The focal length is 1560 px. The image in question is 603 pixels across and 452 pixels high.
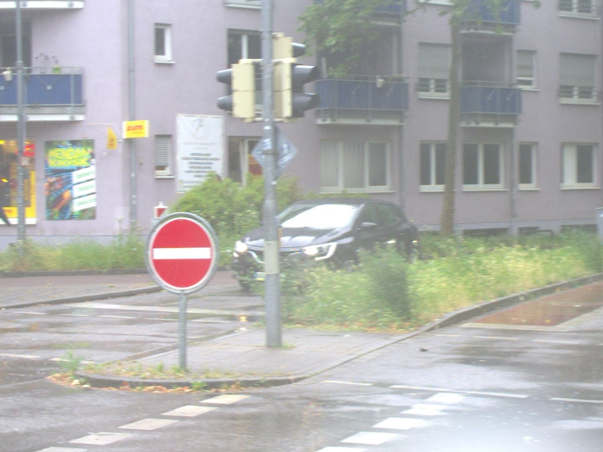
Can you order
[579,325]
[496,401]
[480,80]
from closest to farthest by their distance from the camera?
[496,401] < [579,325] < [480,80]

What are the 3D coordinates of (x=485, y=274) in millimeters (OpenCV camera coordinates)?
(2611, 679, 22124)

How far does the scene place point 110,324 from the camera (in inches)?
510

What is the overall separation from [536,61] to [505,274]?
26659mm

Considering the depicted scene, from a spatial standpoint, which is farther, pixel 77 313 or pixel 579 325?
pixel 579 325

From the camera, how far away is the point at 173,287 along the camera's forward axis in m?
13.1

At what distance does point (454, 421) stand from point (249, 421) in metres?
1.69

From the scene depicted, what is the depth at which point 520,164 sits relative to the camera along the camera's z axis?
155 feet

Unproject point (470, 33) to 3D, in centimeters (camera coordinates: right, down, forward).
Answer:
(422, -478, 3895)

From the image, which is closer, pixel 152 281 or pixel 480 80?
pixel 152 281

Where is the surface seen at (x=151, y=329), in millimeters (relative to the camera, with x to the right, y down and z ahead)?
(-1250, 855, 12984)

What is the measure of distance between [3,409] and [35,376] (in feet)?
1.19

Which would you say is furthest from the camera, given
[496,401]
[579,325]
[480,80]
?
[480,80]

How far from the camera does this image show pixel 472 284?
20.2 meters

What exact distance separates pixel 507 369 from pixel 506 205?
1323 inches

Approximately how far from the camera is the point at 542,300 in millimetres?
22009

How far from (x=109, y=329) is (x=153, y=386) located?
2.11ft

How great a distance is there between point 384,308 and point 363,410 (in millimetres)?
5449

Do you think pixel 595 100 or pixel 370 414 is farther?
pixel 595 100

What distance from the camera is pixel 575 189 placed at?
49064 millimetres

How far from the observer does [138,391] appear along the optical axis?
1261 cm

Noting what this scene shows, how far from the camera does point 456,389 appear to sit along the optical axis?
42.0ft

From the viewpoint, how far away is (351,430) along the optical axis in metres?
12.8
